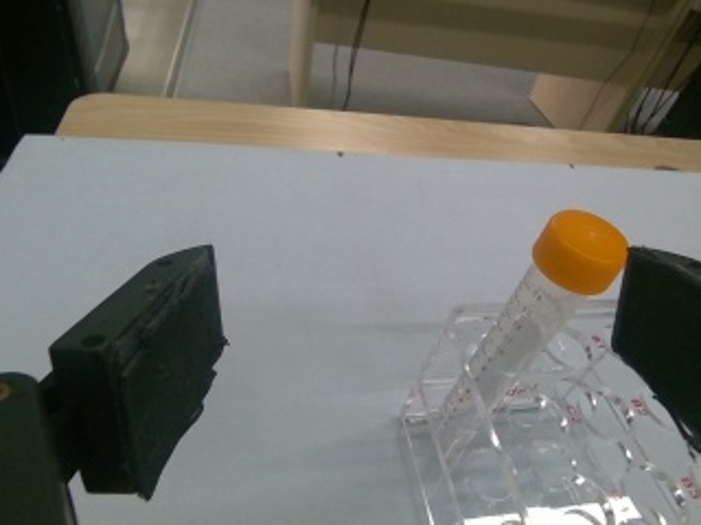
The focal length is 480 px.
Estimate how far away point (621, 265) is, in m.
0.10
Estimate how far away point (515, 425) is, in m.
0.21
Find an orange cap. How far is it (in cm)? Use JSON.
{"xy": [579, 248], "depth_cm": 11.2}
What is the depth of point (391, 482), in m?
0.18
